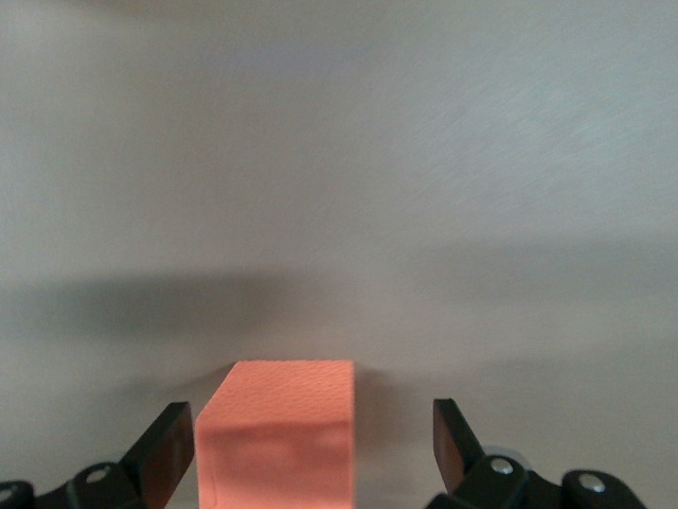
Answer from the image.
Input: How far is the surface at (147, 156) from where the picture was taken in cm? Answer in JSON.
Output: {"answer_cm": 18.7}
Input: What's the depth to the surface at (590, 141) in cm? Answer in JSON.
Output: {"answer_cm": 18.8}
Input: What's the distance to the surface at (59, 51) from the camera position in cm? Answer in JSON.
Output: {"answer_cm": 18.2}
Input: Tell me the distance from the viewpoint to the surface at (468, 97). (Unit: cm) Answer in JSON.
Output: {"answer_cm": 18.7}
